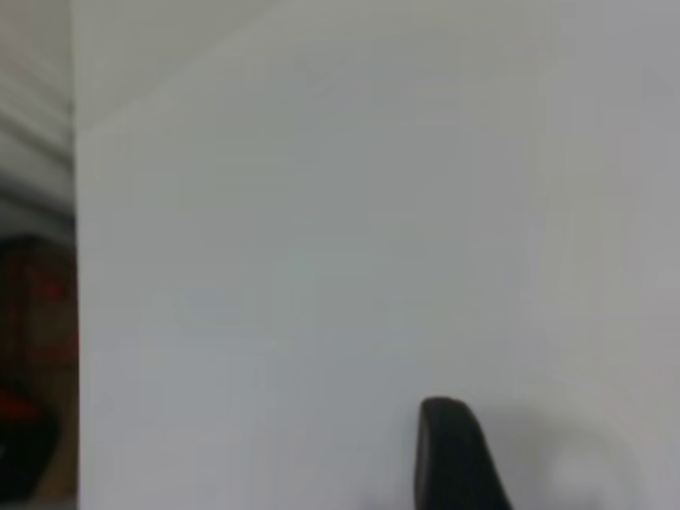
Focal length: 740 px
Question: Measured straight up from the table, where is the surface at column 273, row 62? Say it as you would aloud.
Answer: Zero millimetres

